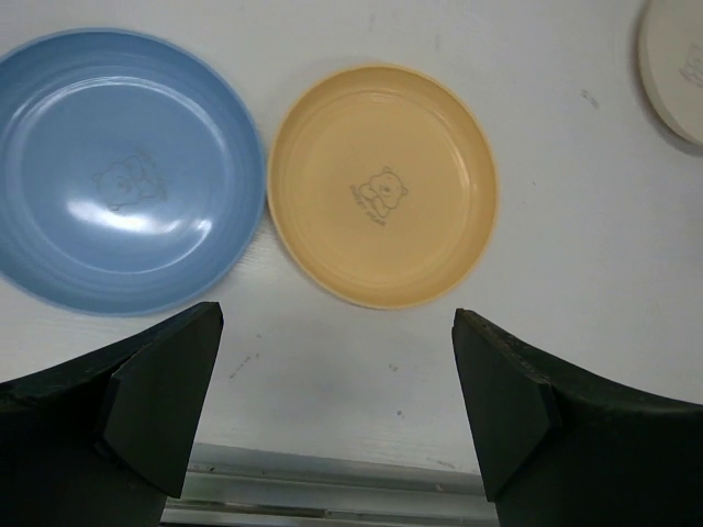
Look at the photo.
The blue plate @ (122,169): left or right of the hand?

left

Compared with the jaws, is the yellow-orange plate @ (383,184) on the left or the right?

right

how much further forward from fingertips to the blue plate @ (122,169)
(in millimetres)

169 mm

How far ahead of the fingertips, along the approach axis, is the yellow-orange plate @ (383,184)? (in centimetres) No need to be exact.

21 cm

